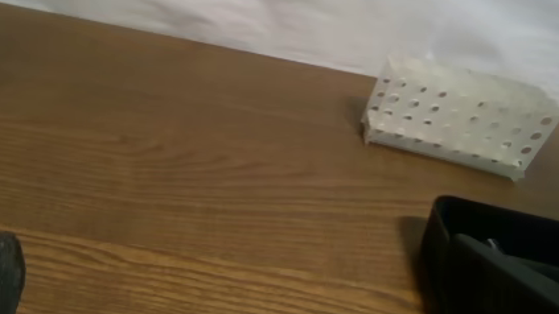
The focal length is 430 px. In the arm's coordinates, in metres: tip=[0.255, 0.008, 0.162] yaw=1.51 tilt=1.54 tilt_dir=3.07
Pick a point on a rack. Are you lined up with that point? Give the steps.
Rack: pixel (460, 115)
Spot straight below the gripper: below the picture
Offset right in the picture ≈ 0.257 m
Offset up in the picture ≈ 0.346 m
Picture right, in the arm's axes = (cos(yaw), sin(yaw)) = (cos(1.51), sin(1.51)) = (0.061, 0.998)
Picture up, in the arm's axes = (-sin(yaw), cos(yaw)) = (-0.998, 0.061)
Move = offset right × picture right + offset up × picture up = 0.257 × (0.061, 0.998) + 0.346 × (-0.998, 0.061) = (-0.330, 0.278) m
New position = tip + move = (0.255, 0.008) + (-0.330, 0.278) = (-0.075, 0.286) m
Distance to move = √((-0.330)² + 0.278²) = 0.431 m
Lined up (within 0.02 m)? 0.431 ≥ 0.02, so no
